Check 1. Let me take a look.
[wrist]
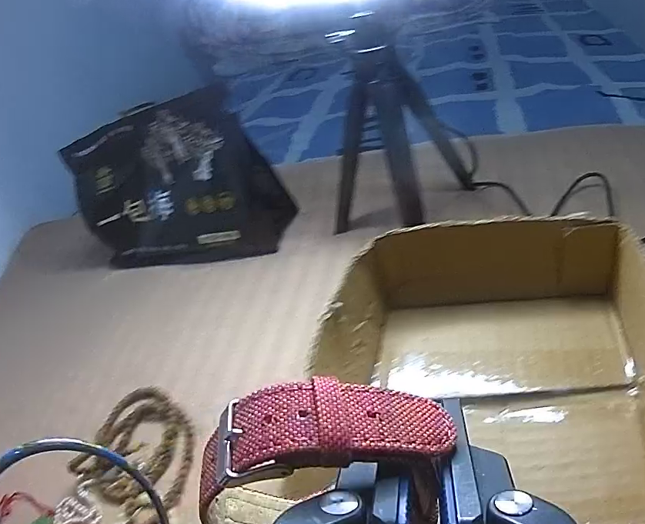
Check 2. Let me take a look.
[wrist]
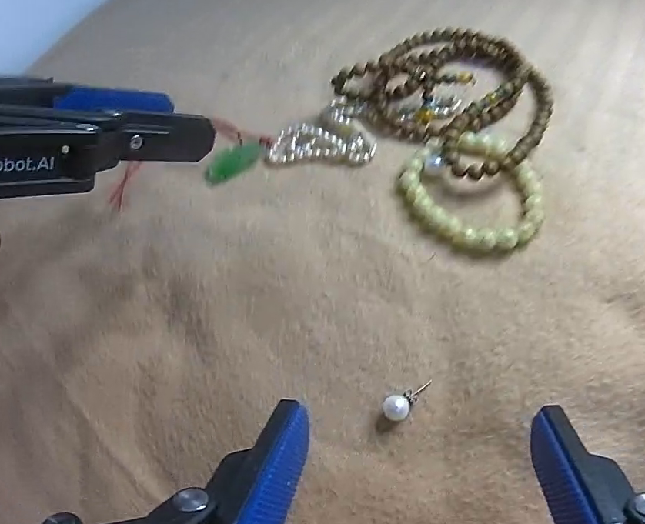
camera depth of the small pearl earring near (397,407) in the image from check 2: 5.6 inches
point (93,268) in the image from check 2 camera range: 8.8 inches
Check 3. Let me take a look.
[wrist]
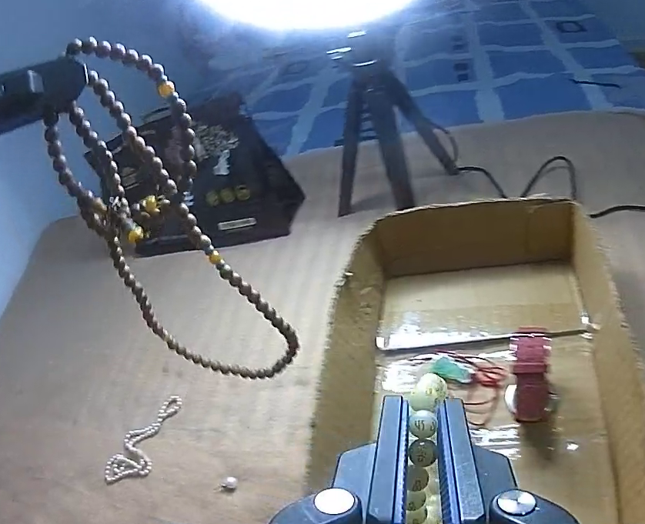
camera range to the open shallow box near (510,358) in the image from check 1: 10.3 inches
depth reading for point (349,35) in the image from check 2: 10.9 inches
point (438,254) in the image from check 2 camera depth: 6.9 inches
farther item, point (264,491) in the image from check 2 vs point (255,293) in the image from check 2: point (255,293) in the image from check 2
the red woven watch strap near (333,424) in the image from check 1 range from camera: 3.4 inches
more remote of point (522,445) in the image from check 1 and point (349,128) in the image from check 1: point (349,128) in the image from check 1
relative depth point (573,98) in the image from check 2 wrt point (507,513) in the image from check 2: 3.3 inches
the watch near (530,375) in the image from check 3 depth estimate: 9.2 inches
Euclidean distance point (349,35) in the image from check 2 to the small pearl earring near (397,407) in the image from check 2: 9.2 inches
